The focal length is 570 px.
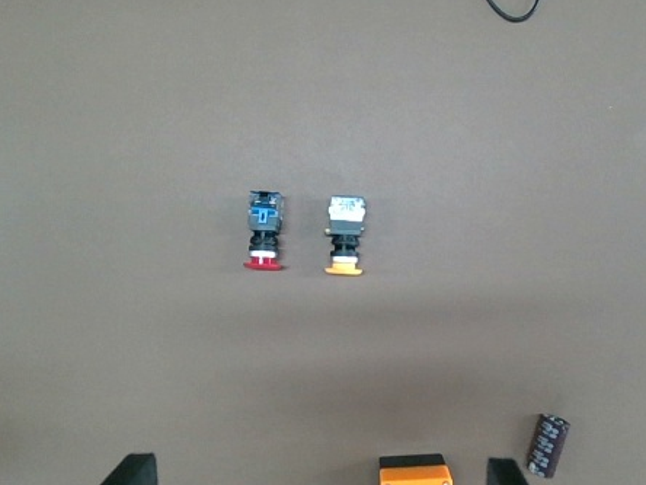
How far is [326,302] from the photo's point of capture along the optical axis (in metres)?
0.606

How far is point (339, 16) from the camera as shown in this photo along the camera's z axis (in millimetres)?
594

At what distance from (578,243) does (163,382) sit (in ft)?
1.552

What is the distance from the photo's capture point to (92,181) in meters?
0.617

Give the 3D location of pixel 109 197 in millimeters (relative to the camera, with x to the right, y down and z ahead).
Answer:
(-225, -47, 616)

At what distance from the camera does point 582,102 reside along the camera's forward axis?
58.1 cm

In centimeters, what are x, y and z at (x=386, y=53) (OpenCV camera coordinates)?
(6.7, -19.7, 59.2)

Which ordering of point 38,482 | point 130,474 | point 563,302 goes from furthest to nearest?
point 38,482 → point 563,302 → point 130,474

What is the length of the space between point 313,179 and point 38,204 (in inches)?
11.58

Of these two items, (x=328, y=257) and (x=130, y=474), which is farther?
(x=328, y=257)

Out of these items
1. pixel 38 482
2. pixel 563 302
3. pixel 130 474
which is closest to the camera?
pixel 130 474

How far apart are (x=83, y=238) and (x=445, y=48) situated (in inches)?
17.03

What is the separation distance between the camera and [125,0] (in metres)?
0.608

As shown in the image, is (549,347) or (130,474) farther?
(549,347)

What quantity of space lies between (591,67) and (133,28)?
481 millimetres

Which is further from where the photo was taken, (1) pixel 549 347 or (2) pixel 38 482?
(2) pixel 38 482

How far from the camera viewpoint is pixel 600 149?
581 millimetres

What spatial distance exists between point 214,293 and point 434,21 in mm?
368

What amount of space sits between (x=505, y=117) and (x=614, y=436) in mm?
370

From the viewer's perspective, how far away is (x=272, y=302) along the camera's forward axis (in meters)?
0.609

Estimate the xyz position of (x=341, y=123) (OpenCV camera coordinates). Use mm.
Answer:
(20, -125, 598)

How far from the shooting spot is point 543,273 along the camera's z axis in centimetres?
59.0

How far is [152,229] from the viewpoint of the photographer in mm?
615
